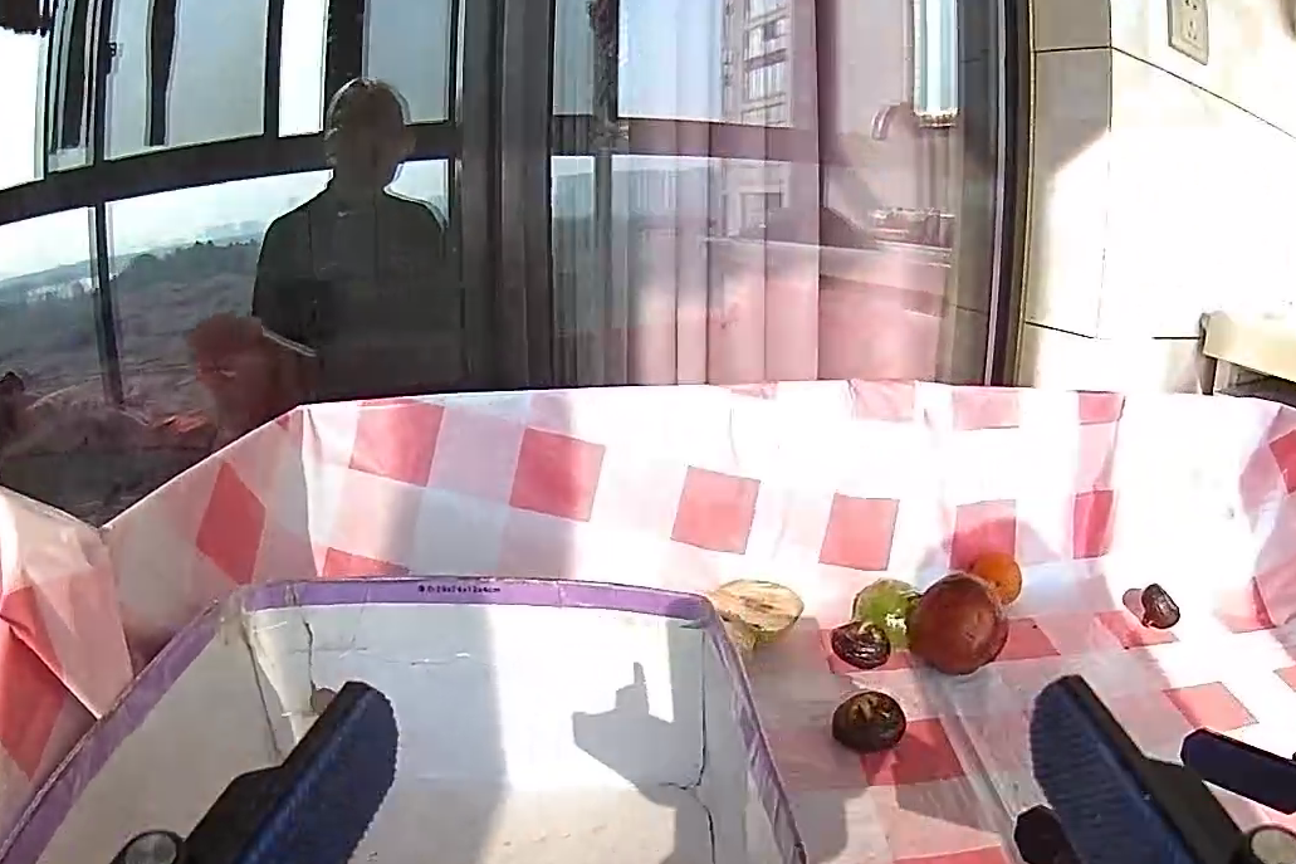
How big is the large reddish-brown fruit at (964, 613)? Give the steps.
Actual span ≈ 6.5 cm
Opposite edges: (937, 669), (982, 579)
Apparent span = sqrt((982 - 937)^2 + (669 - 579)^2) = 101 px
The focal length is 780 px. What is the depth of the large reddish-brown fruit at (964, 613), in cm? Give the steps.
Depth = focal length * actual span / apparent span = 780 * 6.5 / 101 = 50.2 cm
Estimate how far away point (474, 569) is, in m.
0.50
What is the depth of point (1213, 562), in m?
0.57
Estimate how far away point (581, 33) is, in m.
0.55
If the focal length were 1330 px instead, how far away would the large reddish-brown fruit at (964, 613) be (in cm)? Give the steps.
Depth = focal length * actual span / apparent span = 1330 * 6.5 / 101 = 85.6 cm
